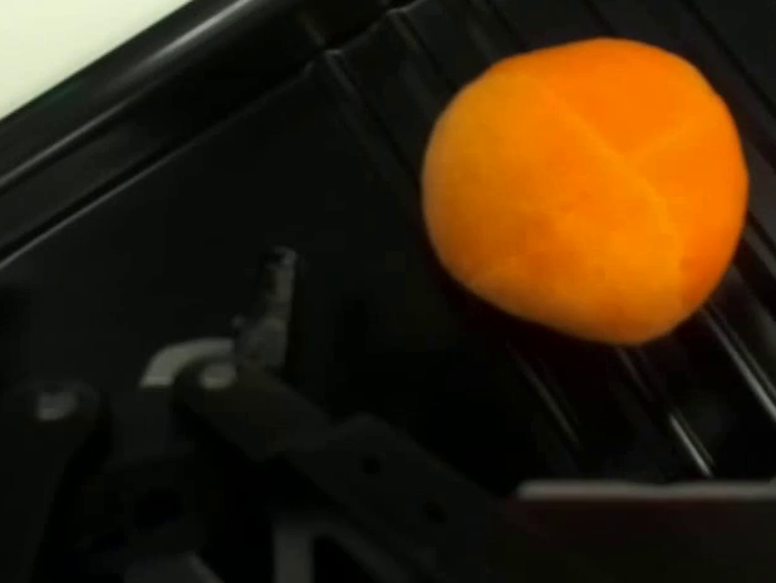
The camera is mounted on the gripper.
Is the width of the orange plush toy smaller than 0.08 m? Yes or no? Yes.
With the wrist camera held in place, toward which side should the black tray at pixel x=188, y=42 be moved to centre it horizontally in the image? Right.
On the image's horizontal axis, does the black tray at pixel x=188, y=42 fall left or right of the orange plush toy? Left.
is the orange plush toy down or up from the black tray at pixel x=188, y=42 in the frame Down.
